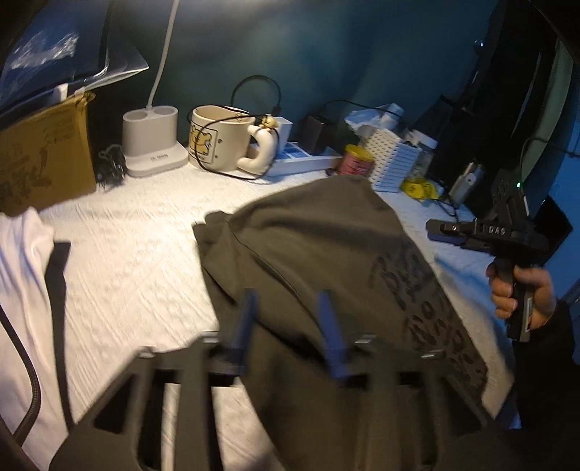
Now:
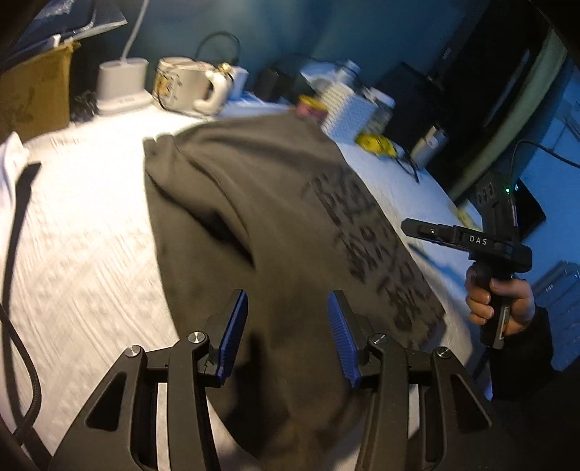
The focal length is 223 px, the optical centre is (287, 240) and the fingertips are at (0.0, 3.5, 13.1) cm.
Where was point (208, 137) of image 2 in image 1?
[267, 220]
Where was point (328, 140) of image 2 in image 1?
[386, 207]
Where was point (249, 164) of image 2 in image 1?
[315, 254]
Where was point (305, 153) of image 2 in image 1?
[368, 231]
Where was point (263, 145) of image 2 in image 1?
[326, 227]
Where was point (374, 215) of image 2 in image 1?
[431, 287]
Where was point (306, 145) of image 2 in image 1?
[367, 218]
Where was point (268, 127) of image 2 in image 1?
[327, 200]
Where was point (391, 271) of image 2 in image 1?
[446, 344]
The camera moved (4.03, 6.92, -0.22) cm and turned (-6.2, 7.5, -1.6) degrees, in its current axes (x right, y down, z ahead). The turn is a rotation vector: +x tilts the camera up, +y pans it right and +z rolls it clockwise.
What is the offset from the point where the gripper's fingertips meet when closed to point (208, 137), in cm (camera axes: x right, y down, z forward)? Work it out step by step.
Same point in image 1: (267, 220)
Lens distortion: too large to triangulate
Estimated depth ≈ 21.4 cm
Right of the camera ≈ -8.6 cm
Down from the camera ≈ -11.2 cm
From the fingertips = (right, down, depth) − fingertips = (-8.6, -11.2, 21.4) − (0.0, 3.5, 13.1) = (-8.6, -14.7, 8.3) cm
Would closing now pinch that exact spot? no
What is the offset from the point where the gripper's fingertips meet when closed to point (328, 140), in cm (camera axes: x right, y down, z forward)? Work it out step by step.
Same point in image 1: (386, 207)
Lens distortion: too large to triangulate
Estimated depth ≈ 29.2 cm
Right of the camera ≈ 5.9 cm
Down from the camera ≈ -14.2 cm
From the fingertips = (right, down, depth) − fingertips = (5.9, -14.2, 29.2) − (0.0, 3.5, 13.1) = (5.9, -17.7, 16.1) cm
Would closing now pinch that exact spot? no
